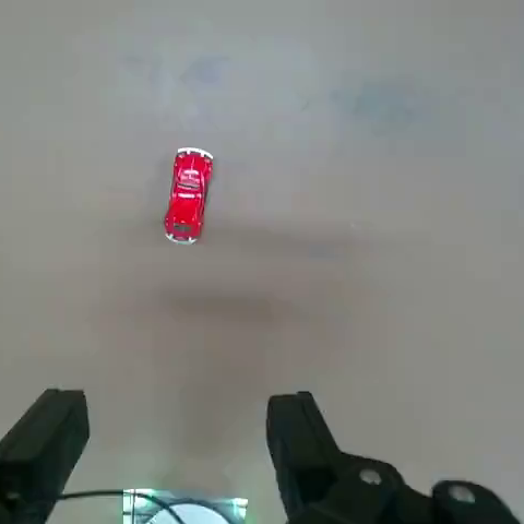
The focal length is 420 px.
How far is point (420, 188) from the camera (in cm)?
51.2
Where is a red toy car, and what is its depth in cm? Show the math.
Pixel: (193, 166)
Endpoints: (180, 242), (196, 149)
Apparent span = √((196 − 180)² + (242 − 149)²) = 94 px
Real span ≈ 11.5 cm
Distance from the camera = focal length × real span / apparent span = 420 × 11.5 / 94 = 51.4 cm
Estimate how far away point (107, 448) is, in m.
0.63
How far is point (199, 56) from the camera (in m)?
0.48
